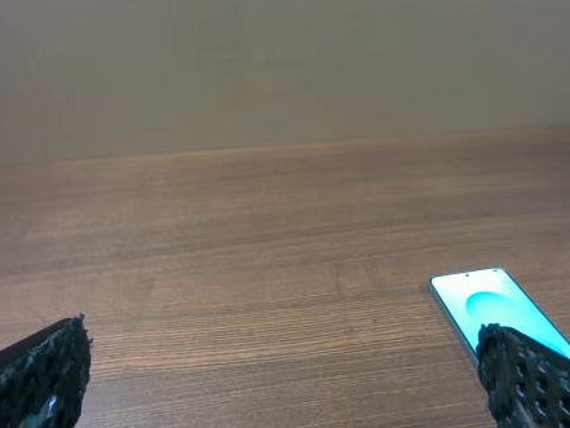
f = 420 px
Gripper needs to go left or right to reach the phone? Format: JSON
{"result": "right"}
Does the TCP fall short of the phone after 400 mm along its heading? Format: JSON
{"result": false}
